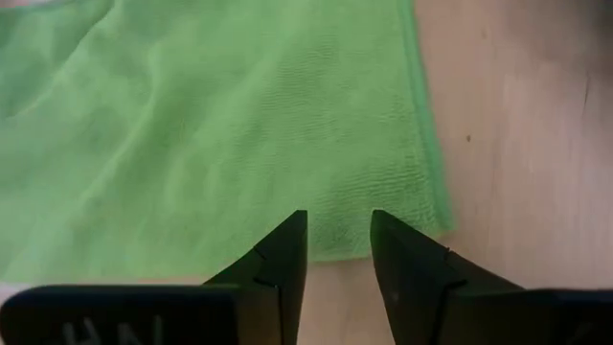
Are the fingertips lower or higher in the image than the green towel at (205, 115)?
lower
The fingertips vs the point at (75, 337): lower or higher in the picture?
higher
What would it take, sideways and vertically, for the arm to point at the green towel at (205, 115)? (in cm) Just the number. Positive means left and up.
(6.4, 3.0)
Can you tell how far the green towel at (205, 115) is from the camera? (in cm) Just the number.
16.2
